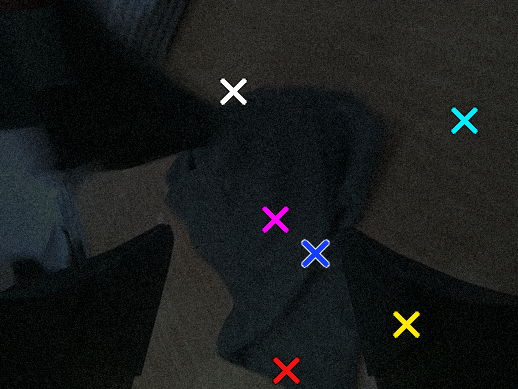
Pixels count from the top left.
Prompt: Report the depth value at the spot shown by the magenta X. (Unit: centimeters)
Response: 27 centimetres.

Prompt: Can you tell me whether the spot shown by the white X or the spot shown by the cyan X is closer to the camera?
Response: The spot shown by the cyan X.

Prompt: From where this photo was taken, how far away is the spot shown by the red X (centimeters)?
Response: 27 centimetres.

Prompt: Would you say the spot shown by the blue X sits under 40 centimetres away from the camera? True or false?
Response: True.

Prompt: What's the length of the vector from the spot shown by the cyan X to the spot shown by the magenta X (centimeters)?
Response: 15 centimetres.

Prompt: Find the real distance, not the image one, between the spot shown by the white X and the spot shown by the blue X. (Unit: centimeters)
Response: 22 centimetres.

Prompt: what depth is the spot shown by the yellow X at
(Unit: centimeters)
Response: 8 centimetres.

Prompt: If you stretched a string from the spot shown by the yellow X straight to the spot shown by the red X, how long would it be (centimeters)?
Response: 22 centimetres.

